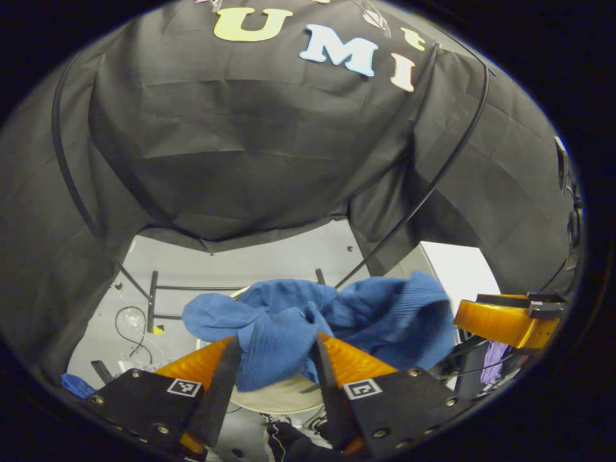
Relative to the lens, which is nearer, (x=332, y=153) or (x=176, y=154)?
(x=176, y=154)

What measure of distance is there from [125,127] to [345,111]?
3.372ft

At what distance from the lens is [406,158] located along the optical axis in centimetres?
121.2

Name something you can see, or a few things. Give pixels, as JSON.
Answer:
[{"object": "blue garment", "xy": [311, 321]}, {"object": "laundry hamper", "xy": [279, 399]}]

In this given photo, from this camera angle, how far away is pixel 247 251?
117.8 cm

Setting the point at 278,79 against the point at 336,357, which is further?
the point at 278,79

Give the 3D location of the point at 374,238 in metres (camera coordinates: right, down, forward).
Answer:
(0.548, 0.066, 1.618)

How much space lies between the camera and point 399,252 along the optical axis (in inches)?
53.79

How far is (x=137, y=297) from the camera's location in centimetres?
67.5

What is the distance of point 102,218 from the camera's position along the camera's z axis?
2.133ft

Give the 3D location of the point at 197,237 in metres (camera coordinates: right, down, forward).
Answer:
(-0.659, 0.041, 1.105)

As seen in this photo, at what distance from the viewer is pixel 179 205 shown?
921 millimetres

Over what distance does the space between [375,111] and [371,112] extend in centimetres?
2.8

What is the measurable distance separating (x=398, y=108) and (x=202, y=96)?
99.1 cm

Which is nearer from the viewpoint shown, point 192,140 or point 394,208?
point 192,140

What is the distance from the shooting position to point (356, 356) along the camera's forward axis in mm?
100

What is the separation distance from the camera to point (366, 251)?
151.6 centimetres

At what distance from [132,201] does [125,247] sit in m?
0.33
